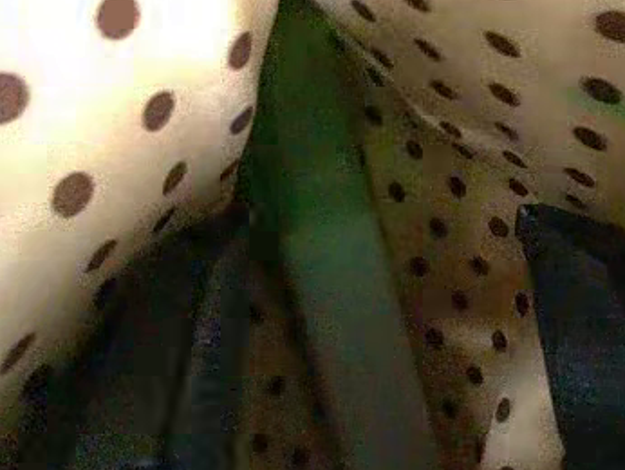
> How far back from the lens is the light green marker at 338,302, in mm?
110 mm.
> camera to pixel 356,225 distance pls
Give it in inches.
4.2 in.
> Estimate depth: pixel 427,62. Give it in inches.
3.3 in.
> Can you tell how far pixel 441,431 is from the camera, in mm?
122 mm.
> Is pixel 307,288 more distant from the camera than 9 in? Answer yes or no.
No.
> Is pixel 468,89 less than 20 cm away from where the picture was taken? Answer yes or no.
Yes.
